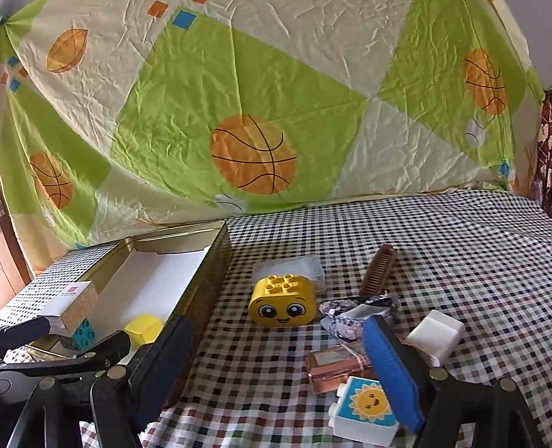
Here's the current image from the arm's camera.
distance camera the crumpled green-and-cream sheet near (256,89)
(in inches)
=> 17.5
How far is the checked worktop near (491,294) from the crumpled green-and-cream sheet near (256,89)? (in inches)
=> 18.7
am i right that the checked worktop near (491,294) is further from camera than the checked cloth near (469,277)
(yes/no)
=> no
